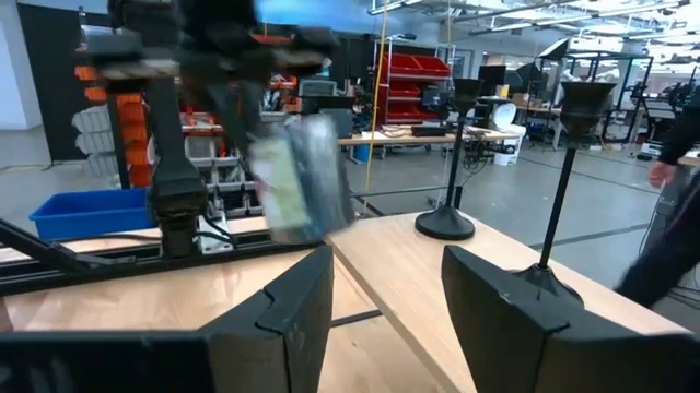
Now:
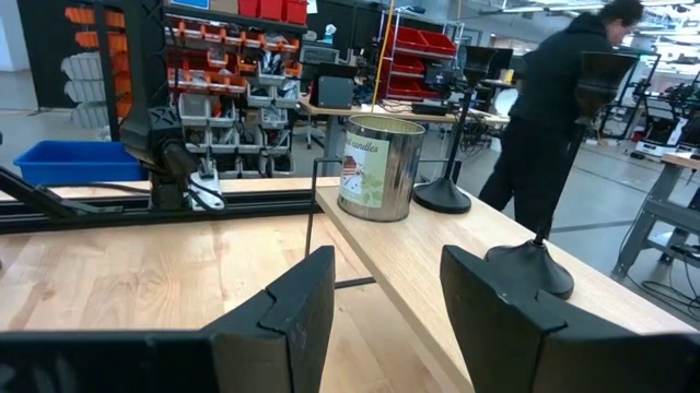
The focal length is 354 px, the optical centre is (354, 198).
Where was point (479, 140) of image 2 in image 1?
[482, 156]
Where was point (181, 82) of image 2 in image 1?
[185, 126]
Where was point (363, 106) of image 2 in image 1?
[364, 134]
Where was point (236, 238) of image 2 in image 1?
[246, 278]
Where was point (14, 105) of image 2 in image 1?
[28, 161]
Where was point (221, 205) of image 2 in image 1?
[230, 247]
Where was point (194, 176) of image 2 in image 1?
[202, 219]
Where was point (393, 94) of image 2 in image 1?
[392, 119]
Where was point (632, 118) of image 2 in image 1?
[634, 121]
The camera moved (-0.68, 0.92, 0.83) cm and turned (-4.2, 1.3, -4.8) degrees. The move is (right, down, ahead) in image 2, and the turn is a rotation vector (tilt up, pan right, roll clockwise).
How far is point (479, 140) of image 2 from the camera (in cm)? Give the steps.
Same point in image 1: (482, 156)
Lens distortion: small
Corrected for the turn = (482, 156) rotated by (4.2, -1.3, 4.8) degrees = (478, 140)
Disparity in x = 478 - 479 = -1 px, too small to triangulate
Depth by eye ≈ 456.4 cm
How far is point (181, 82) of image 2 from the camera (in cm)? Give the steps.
Same point in image 1: (185, 126)
Lens distortion: small
Corrected for the turn = (185, 126) rotated by (4.2, -1.3, 4.8) degrees = (180, 83)
Disparity in x = 180 - 181 = -1 px, too small to triangulate
Depth by eye ≈ 199.7 cm
